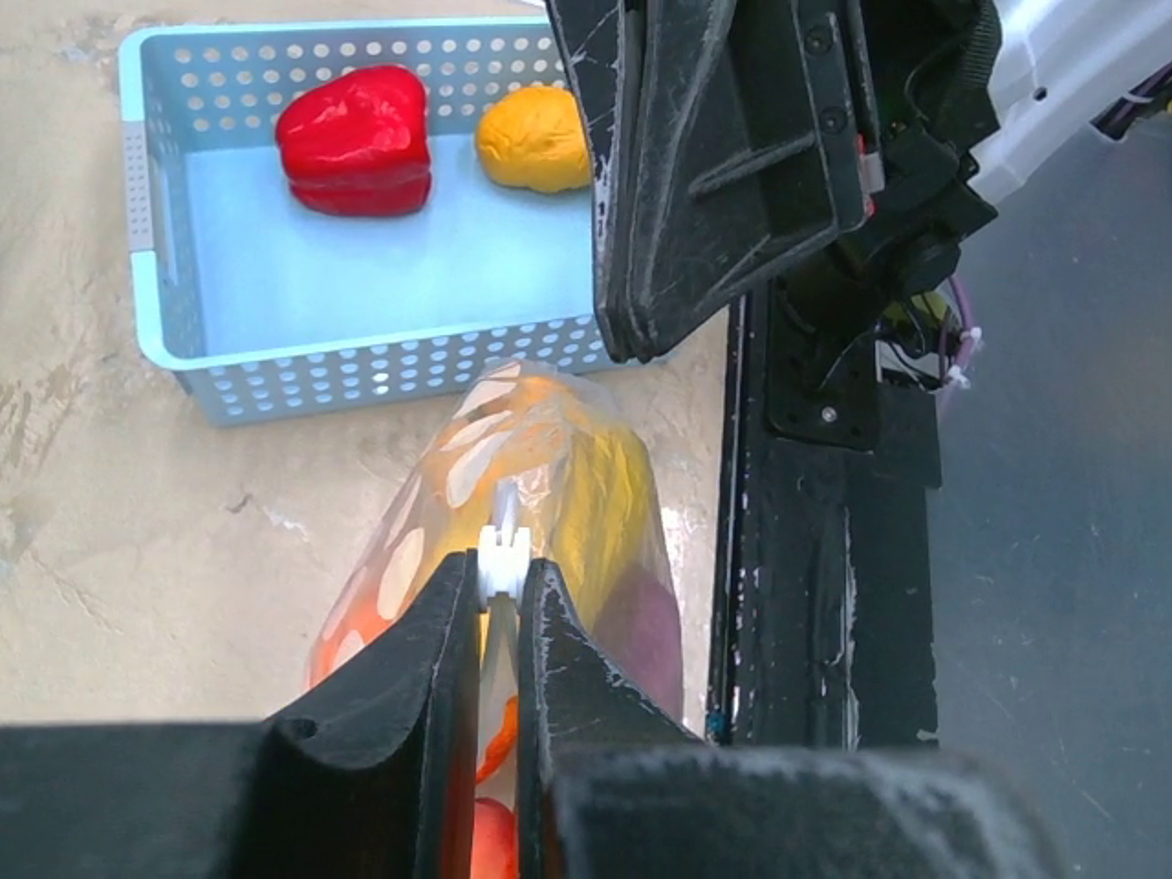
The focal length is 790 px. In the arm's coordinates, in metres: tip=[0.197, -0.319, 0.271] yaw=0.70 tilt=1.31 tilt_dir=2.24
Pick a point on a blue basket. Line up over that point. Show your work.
Blue basket: pixel (310, 312)
Going straight down, the gripper lands at: (456, 733)
Error right in the image ≈ -0.097 m
Error up in the image ≈ 0.227 m
Image right, in the arm's axes = (cos(yaw), sin(yaw)) = (cos(0.70), sin(0.70)) = (0.765, 0.644)
Image up, in the arm's axes = (-sin(yaw), cos(yaw)) = (-0.644, 0.765)
Move = error right · image right + error up · image up = -0.097 · (0.765, 0.644) + 0.227 · (-0.644, 0.765) = (-0.220, 0.111) m
Target = tip + move = (0.197, -0.319) + (-0.220, 0.111) = (-0.023, -0.208) m
Length of the move = √((-0.220)² + 0.111²) = 0.246 m
Lined up before moving (within 0.02 m)? 0.246 ≥ 0.02, so no
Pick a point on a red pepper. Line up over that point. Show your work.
Red pepper: pixel (354, 127)
Going straight down, the gripper lands at: (456, 733)
Error right in the image ≈ -0.076 m
Error up in the image ≈ 0.311 m
Image right, in the arm's axes = (cos(yaw), sin(yaw)) = (cos(0.70), sin(0.70)) = (0.765, 0.644)
Image up, in the arm's axes = (-sin(yaw), cos(yaw)) = (-0.644, 0.765)
Move = error right · image right + error up · image up = -0.076 · (0.765, 0.644) + 0.311 · (-0.644, 0.765) = (-0.258, 0.189) m
Target = tip + move = (0.197, -0.319) + (-0.258, 0.189) = (-0.061, -0.130) m
Length of the move = √((-0.258)² + 0.189²) = 0.320 m
Lined up before moving (within 0.02 m)? 0.320 ≥ 0.02, so no
